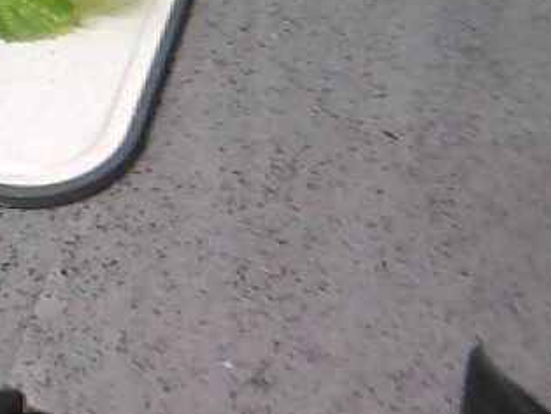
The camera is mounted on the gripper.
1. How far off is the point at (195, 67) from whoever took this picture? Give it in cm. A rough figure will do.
Somewhere near 40 cm.
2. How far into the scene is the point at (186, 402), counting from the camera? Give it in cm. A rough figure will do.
It's 29 cm away.
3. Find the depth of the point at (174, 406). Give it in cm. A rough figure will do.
29 cm.
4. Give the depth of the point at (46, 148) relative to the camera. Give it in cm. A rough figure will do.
Maybe 35 cm.
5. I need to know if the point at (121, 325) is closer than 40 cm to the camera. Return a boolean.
true
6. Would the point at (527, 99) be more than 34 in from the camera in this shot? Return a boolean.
false
